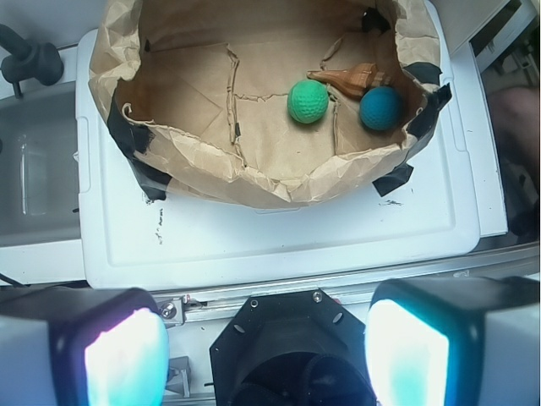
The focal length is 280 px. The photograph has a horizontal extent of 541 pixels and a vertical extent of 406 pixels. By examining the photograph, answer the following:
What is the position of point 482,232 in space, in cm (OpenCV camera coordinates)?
(24.4, 2.7, 28.6)

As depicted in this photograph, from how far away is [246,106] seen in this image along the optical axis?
11.51 inches

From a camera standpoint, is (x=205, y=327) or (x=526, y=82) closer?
(x=205, y=327)

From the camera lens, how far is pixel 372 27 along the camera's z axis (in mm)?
278

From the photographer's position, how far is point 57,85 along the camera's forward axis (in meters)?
0.322

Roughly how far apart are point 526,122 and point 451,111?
284 millimetres

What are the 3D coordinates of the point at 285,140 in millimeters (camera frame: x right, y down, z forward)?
(29, -69, 288)

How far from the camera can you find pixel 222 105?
29.3 cm

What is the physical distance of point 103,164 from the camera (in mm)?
300

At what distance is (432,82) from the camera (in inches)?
6.78

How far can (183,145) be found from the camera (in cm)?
17.0

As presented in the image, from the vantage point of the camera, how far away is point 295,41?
0.296m

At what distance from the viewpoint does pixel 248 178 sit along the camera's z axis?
16.8cm

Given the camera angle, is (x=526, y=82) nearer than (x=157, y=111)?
No

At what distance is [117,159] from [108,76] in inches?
5.14

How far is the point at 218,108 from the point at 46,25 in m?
0.228

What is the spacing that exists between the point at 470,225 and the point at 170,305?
0.328 meters

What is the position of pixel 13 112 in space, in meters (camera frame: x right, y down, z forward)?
(-0.307, -0.119, 0.322)

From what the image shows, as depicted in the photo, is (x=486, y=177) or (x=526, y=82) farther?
(x=526, y=82)

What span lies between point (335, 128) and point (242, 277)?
181 millimetres

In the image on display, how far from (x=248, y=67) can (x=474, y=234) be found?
0.990ft
